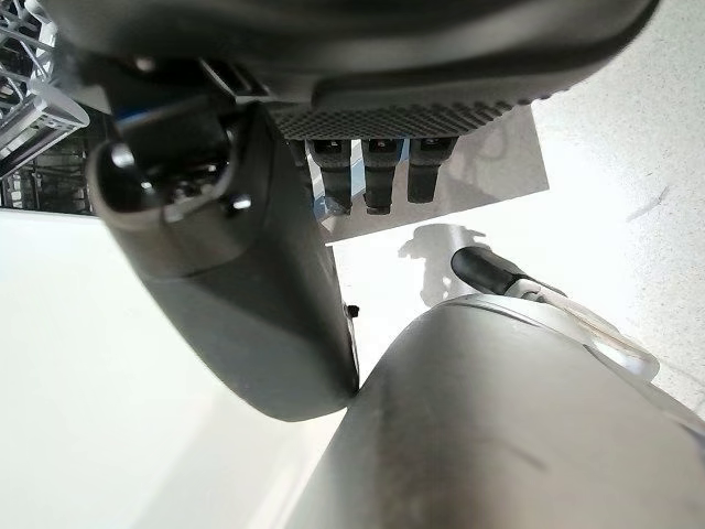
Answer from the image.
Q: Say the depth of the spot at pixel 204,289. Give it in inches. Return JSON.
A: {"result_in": 2.1}
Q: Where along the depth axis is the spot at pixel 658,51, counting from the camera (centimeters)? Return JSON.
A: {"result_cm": 56.1}
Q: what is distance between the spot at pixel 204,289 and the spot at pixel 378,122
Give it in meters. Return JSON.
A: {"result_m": 0.051}
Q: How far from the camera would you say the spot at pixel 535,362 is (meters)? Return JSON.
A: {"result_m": 0.087}
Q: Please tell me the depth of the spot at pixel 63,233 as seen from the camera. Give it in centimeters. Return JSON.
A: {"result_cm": 29.3}
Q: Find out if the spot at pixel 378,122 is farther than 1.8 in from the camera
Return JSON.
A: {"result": true}
